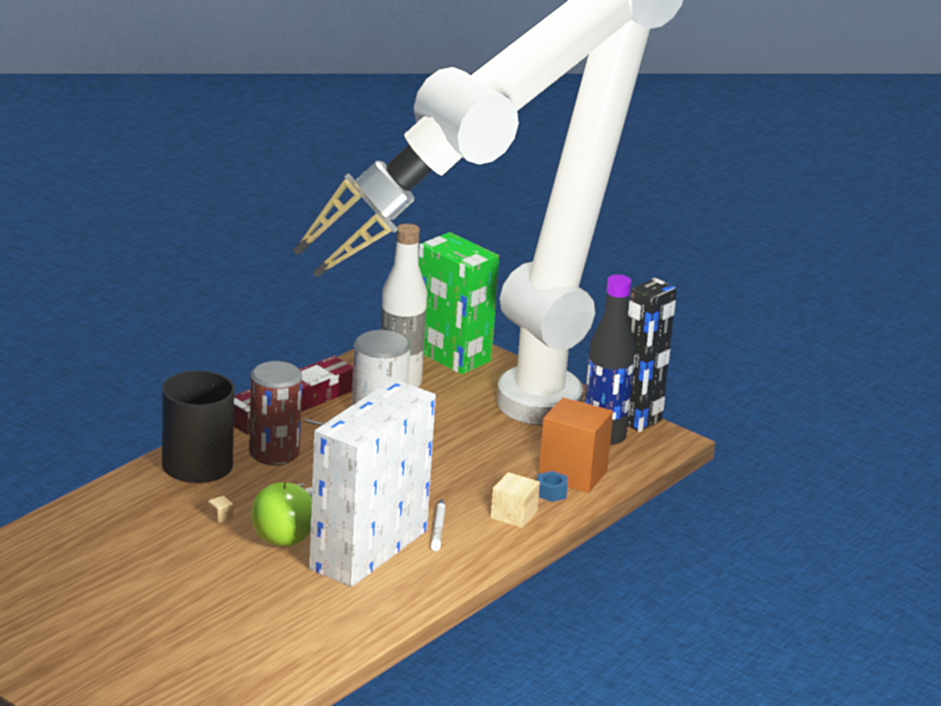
How far does the block at 515,499 sit from the bottle at 613,359? Answer: ~0.26 m
Estimate the camera's range to the bottle at 613,359. Answer: ~3.42 m
In this picture, how far from the camera is the block at 515,499? Answer: ~3.28 m
So how far away from us is the mug at 197,427 in this picture? Answer: ~3.30 m
Am I right that the spot at pixel 443,327 is closer to the camera than the spot at pixel 499,288, or not? Answer: yes
